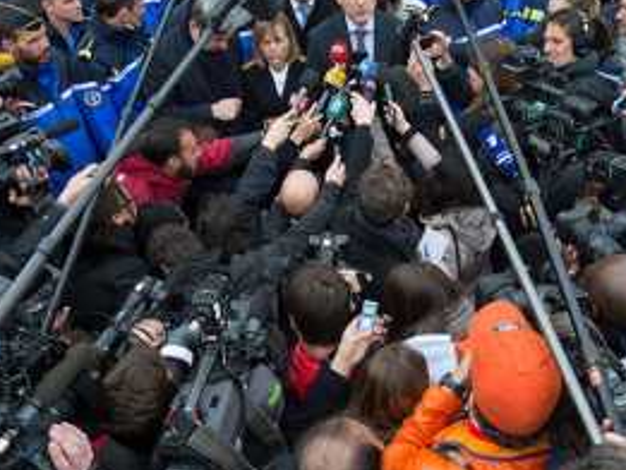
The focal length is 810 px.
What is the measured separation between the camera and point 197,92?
4.90m

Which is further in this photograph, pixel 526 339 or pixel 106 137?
pixel 106 137

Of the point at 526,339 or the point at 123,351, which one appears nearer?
the point at 526,339

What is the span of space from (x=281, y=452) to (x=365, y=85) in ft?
7.13

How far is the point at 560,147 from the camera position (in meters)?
3.47

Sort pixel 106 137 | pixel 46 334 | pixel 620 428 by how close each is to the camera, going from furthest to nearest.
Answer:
pixel 106 137 → pixel 46 334 → pixel 620 428

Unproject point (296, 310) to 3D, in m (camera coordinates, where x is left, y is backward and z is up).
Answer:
(0.05, -2.84, -0.27)

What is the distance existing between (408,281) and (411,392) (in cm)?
60

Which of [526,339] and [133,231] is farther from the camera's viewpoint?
[133,231]

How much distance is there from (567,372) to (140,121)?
4.86ft

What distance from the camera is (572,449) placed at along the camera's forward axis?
7.37ft

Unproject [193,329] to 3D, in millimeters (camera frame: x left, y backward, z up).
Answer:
(382, -2619, -311)

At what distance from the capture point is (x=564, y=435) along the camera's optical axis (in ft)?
7.43

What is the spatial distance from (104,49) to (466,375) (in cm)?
366

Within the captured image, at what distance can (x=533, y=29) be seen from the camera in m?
5.73

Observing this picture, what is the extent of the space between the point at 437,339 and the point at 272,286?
0.66m

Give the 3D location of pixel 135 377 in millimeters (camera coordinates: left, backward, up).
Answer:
(539, -2482, -442)

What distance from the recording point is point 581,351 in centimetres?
219

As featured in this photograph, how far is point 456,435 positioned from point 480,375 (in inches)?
8.2

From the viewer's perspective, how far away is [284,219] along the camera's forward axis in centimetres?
375

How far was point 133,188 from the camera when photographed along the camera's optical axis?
412 cm

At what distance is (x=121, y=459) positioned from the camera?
8.35ft

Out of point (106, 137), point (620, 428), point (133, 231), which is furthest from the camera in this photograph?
point (106, 137)
